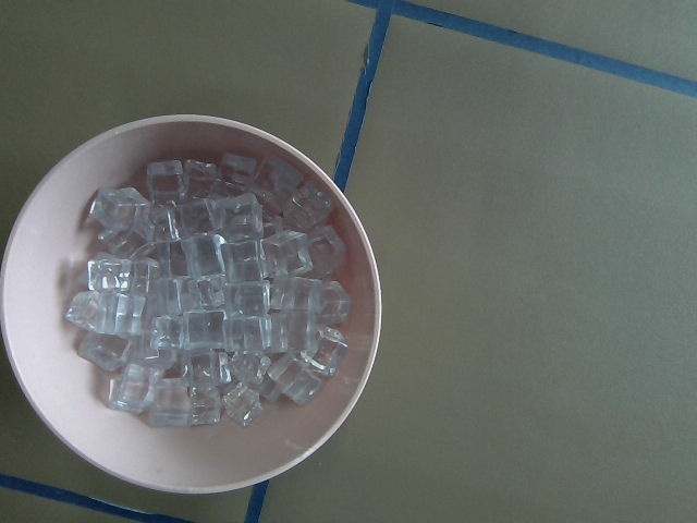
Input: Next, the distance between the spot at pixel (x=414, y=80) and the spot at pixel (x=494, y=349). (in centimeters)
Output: 20.0
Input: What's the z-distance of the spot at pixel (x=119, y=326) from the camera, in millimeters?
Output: 303
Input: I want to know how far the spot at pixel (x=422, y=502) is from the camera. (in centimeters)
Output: 37.5
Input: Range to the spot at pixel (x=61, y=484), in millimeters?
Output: 375
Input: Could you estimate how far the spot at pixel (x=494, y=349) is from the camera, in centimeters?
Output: 36.6
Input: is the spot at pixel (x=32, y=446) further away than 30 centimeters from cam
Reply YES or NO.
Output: YES
